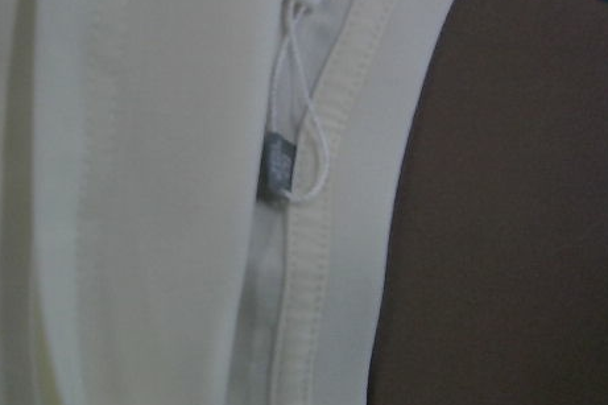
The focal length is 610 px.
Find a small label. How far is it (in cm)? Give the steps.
Location: (276, 169)
Endpoints: (272, 203), (281, 134)
Apparent span = sqrt((281 - 272)^2 + (203 - 134)^2) = 70 px
True span ≈ 1.7 cm
Depth = focal length * true span / apparent span = 610 * 1.7 / 70 = 14.8 cm
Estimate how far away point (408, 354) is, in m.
0.17
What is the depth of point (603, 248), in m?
0.19
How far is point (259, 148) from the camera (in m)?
0.15
